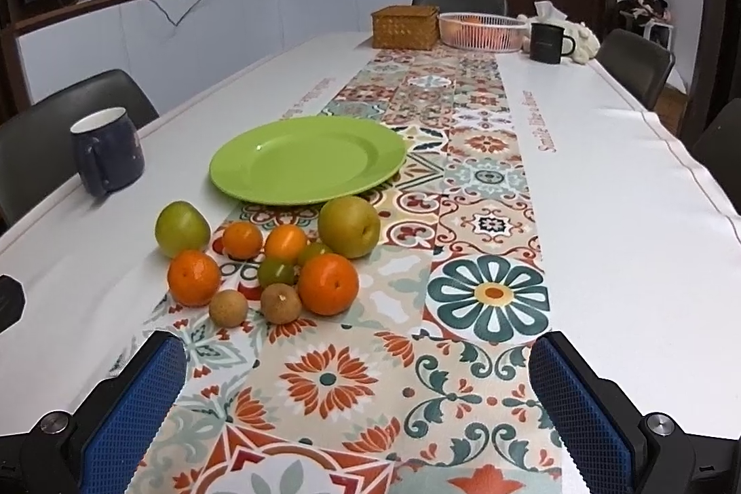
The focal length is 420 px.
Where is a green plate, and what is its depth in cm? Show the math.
Pixel: (308, 160)
Opposite edges: (209, 168), (405, 152)
Size in the image = sqrt((405 - 209)**2 + (168 - 152)**2) = 197 px
True size ~ 21.6 cm
Depth = focal length * true size / size in the image = 420 * 21.6 / 197 = 46.1 cm
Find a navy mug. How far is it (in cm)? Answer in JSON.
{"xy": [108, 154], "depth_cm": 42.1}
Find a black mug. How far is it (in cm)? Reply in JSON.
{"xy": [549, 37], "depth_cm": 87.9}
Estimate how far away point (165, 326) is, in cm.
27.3
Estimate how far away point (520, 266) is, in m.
0.314
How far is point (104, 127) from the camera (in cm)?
40.7
